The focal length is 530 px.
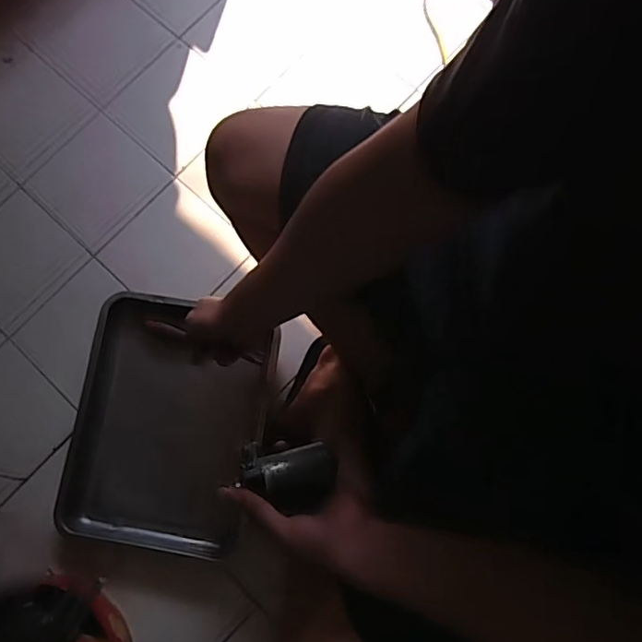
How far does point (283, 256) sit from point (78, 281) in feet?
1.800

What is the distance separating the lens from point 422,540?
0.426 m

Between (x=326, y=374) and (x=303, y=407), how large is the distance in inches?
2.27

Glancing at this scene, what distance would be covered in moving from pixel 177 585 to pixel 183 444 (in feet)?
0.711

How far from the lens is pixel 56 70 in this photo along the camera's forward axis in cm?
97.4

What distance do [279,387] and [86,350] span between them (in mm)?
330

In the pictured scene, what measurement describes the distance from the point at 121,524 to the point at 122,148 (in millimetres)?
646

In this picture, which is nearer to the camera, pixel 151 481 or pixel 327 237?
pixel 327 237

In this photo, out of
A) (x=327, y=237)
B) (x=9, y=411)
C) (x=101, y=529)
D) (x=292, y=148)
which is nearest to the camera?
(x=327, y=237)

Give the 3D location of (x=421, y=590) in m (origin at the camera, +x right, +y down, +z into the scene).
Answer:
(0.077, 0.213, 0.401)

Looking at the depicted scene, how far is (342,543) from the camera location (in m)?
0.431

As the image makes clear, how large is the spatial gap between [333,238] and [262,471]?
21.9 cm

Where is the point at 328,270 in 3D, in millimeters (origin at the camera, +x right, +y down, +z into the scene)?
(4, -41, 485)

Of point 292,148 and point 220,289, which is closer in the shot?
point 292,148

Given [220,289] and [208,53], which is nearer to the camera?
[220,289]

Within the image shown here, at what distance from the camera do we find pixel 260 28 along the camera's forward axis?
3.812 ft

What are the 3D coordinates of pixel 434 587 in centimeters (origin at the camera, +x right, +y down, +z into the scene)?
(8.7, 20.9, 40.0)

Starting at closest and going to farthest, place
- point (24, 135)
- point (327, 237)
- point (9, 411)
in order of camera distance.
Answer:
point (327, 237) < point (9, 411) < point (24, 135)

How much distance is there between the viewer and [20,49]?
39.26 inches

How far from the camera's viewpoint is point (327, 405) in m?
0.638

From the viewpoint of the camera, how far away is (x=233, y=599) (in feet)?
2.506

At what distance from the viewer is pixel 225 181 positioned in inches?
25.00

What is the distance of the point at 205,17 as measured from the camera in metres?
1.035
